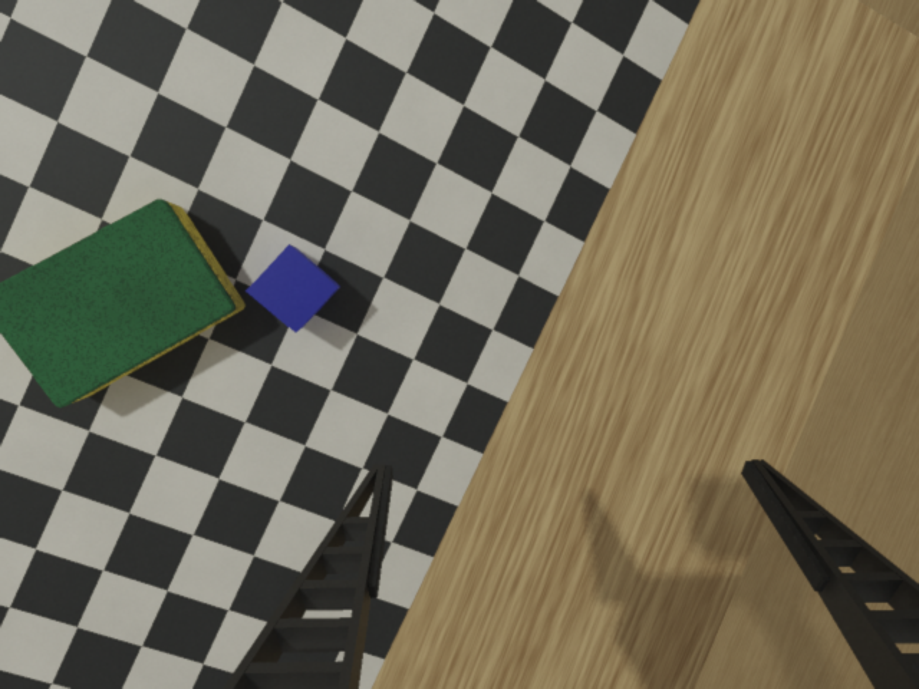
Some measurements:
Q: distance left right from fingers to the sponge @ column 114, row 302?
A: 18.0 centimetres to the left
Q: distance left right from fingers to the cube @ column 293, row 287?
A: 10.2 centimetres to the left
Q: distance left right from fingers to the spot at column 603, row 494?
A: 6.3 centimetres to the right
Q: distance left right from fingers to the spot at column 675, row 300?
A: 10.5 centimetres to the right
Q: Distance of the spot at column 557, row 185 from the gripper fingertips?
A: 20.9 centimetres
